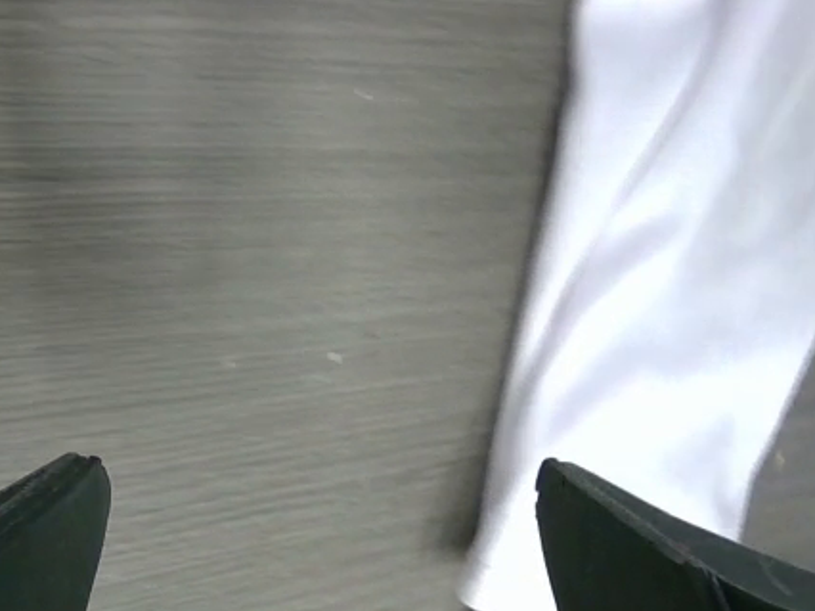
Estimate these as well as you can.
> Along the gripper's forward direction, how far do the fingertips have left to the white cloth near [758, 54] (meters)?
0.173 meters ahead.
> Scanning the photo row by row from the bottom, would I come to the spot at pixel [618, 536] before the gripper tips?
Yes.
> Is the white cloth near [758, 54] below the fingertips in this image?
No.
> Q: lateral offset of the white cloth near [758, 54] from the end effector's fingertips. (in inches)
Approximately 6.1 inches right.
